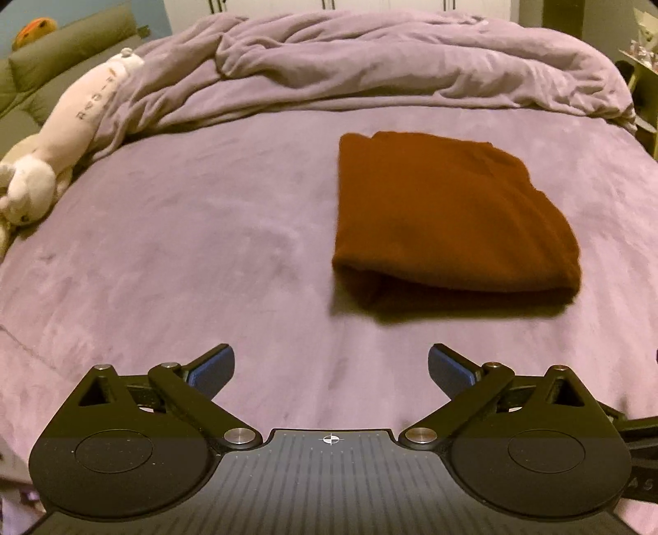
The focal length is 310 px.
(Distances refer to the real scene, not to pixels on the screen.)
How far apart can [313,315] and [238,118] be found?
508mm

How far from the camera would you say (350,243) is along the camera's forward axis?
0.235 meters

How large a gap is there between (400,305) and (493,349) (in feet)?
0.282

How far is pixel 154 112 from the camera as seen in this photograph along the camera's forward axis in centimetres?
57.5

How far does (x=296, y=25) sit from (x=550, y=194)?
2.646 ft

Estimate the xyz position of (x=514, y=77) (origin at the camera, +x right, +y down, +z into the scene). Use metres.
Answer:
(0.396, -0.411, 0.467)

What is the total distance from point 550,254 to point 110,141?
89.9cm

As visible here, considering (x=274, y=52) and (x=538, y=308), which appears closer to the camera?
(x=538, y=308)

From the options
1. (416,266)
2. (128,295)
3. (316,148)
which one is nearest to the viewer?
(416,266)

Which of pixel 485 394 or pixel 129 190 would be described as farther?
pixel 129 190

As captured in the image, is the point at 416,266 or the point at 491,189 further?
the point at 491,189

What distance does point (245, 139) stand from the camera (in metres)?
0.503

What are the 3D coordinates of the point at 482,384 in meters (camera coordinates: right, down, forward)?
(0.047, 0.034, 0.080)

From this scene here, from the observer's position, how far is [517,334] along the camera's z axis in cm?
21.7

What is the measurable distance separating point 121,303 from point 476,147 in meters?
0.451

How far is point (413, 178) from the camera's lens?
0.283 meters

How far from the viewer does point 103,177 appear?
52.9 centimetres

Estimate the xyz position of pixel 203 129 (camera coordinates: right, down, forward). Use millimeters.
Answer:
(-264, -304, 574)

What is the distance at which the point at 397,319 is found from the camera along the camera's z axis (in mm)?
245

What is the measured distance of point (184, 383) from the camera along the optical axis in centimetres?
8.2

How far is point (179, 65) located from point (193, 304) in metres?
0.638

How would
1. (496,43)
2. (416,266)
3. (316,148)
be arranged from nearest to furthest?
(416,266), (316,148), (496,43)

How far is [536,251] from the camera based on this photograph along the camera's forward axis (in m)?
0.211
